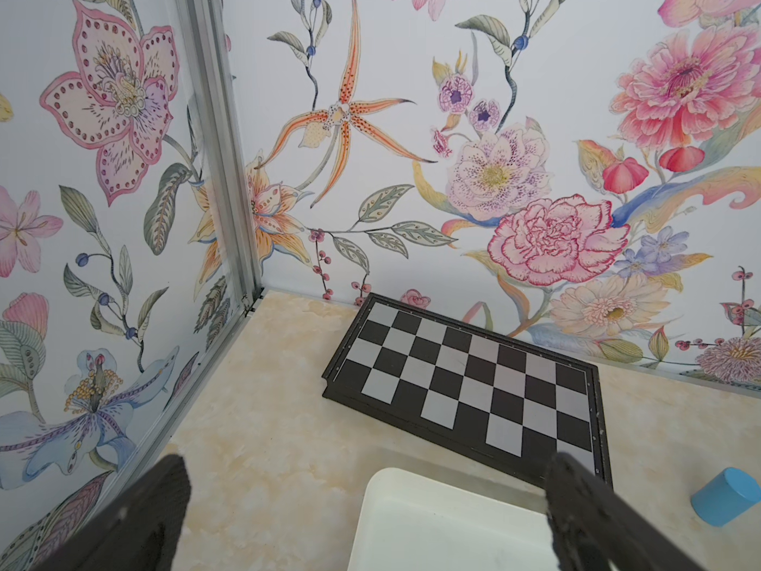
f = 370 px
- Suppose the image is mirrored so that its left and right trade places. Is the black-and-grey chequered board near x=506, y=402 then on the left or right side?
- left
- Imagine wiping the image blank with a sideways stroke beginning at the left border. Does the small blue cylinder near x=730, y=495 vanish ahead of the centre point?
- no
